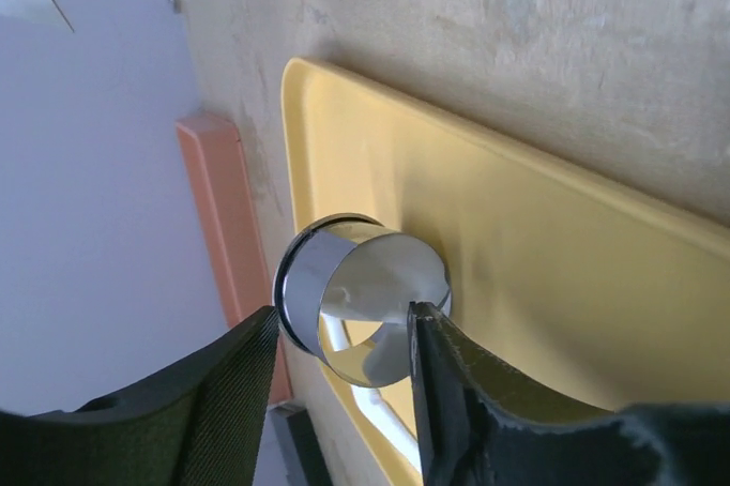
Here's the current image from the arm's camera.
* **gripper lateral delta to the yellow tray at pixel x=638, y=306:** right by 6.7 cm
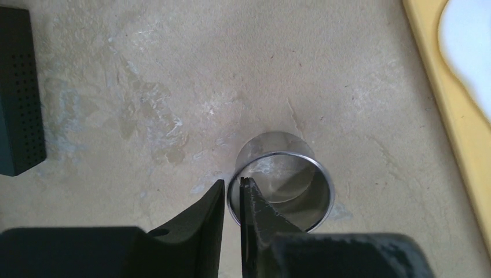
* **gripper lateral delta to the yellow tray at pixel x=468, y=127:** right by 14.4 cm
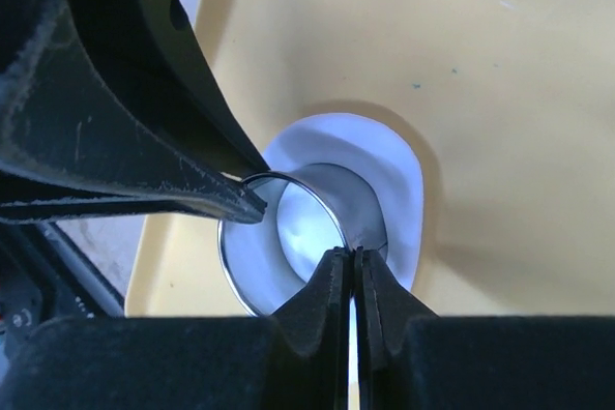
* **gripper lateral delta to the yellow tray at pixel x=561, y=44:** right by 6.1 cm
